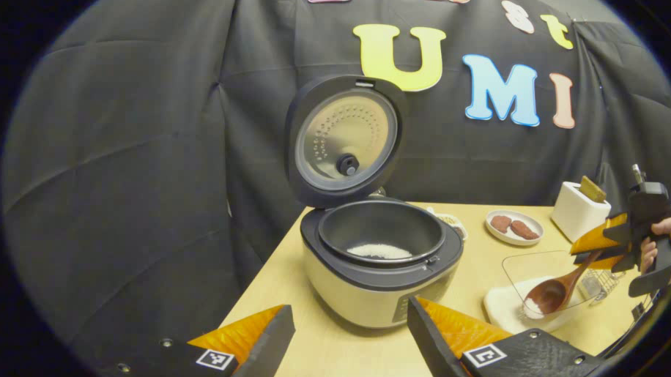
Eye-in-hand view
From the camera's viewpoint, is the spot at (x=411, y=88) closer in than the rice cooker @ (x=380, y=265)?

no

